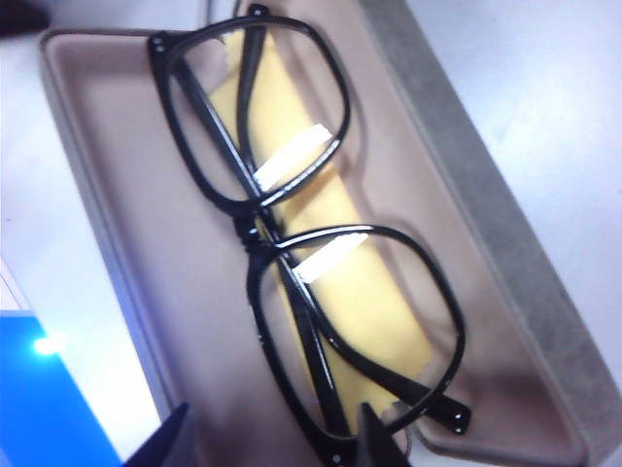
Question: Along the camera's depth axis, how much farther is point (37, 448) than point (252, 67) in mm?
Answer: Roughly 44 millimeters.

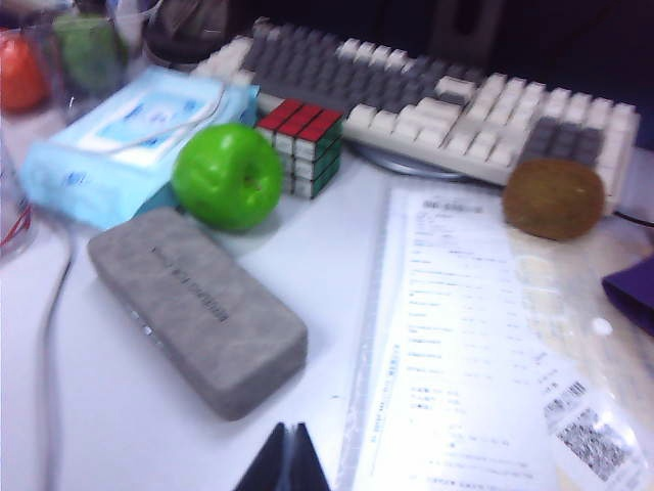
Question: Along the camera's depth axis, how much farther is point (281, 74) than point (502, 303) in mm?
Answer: Roughly 180 millimeters.

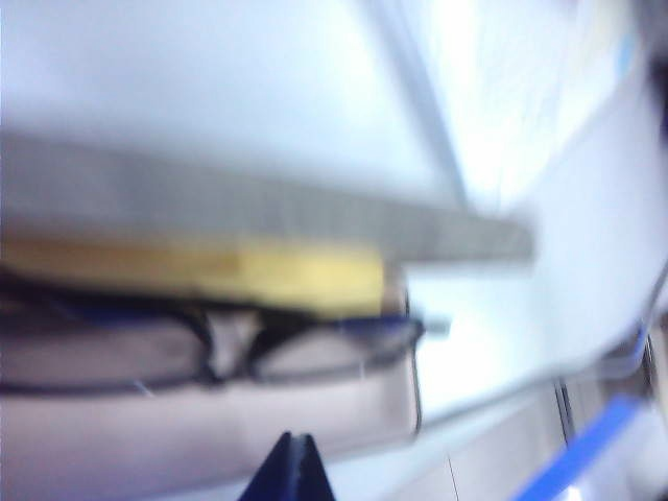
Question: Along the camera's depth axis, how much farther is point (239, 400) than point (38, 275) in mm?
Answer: Roughly 36 millimeters.

